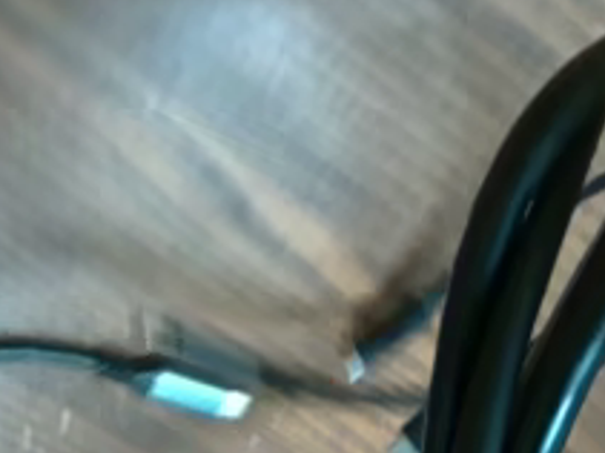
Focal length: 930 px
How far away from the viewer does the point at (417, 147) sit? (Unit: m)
0.268
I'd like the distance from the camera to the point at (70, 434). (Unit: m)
0.266
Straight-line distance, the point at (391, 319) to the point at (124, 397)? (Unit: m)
0.079
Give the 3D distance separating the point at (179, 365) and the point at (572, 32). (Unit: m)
0.149
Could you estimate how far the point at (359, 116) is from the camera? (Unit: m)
0.260
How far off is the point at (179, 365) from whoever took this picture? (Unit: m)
0.268
